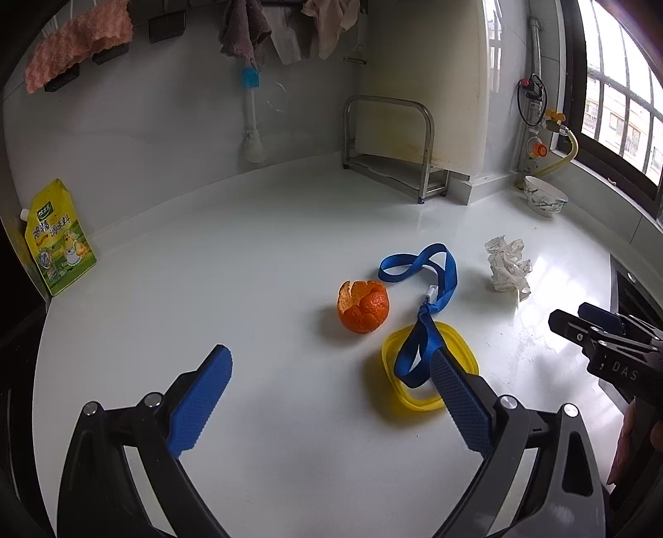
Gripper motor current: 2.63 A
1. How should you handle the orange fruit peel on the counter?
Grip it gently, because squeezing hard could crush or tear it.
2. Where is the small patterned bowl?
It is in the far right corner of the counter, next to the window.
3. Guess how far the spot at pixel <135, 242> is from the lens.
33.8 cm
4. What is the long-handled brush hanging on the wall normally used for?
It is normally used for scrubbing things clean.
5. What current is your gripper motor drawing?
2.63 A
